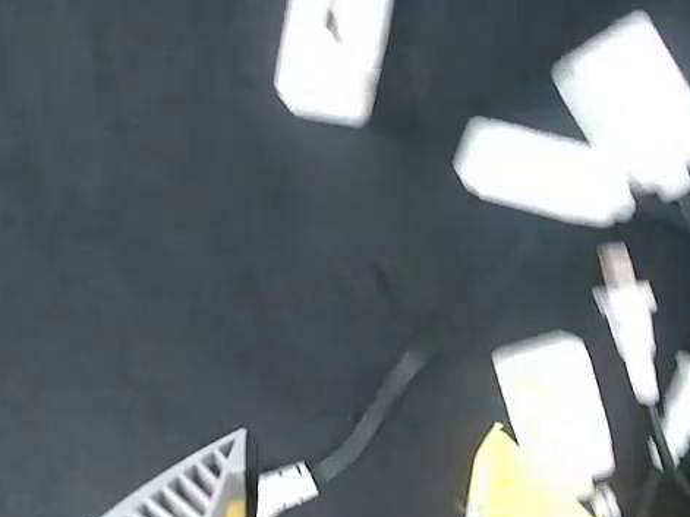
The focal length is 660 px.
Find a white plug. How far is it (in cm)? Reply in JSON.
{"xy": [627, 305], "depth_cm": 24.3}
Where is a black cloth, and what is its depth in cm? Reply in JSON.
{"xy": [106, 261], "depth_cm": 25.9}
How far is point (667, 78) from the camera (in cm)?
22.2
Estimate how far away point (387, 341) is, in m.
0.258
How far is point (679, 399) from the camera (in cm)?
24.8
